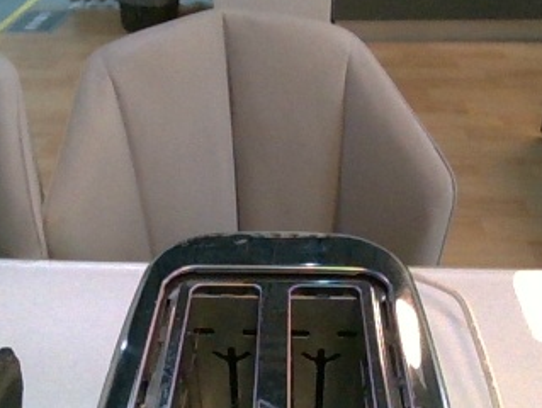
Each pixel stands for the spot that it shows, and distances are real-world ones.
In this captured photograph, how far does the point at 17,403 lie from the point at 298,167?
2.642ft

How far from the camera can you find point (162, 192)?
862 mm

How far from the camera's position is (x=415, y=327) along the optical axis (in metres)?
0.34

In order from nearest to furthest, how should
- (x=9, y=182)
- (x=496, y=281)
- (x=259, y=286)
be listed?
(x=259, y=286) → (x=496, y=281) → (x=9, y=182)

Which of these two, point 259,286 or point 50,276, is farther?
point 50,276

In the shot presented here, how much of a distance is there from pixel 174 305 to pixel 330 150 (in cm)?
56.0

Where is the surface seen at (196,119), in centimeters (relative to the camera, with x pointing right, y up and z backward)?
(-9.6, 10.7, -86.7)

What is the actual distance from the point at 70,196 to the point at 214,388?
0.43 m

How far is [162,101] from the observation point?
84.5 cm

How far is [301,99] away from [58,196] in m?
0.33

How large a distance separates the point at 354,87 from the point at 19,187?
16.79 inches

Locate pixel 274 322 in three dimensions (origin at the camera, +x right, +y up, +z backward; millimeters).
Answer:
(1, -60, -341)

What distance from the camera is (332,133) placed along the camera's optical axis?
88.5cm

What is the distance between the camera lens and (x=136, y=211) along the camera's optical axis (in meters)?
0.85

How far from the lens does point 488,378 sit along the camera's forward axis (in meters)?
0.56

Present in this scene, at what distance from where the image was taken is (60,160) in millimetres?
793

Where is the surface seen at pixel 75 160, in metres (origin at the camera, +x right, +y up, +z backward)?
(-0.229, 0.050, -0.786)

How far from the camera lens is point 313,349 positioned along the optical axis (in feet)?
1.27

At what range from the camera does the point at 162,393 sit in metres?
0.31

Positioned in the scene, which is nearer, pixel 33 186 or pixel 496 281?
pixel 496 281

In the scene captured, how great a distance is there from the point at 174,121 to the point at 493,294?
1.426 feet

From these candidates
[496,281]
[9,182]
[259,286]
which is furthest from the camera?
[9,182]
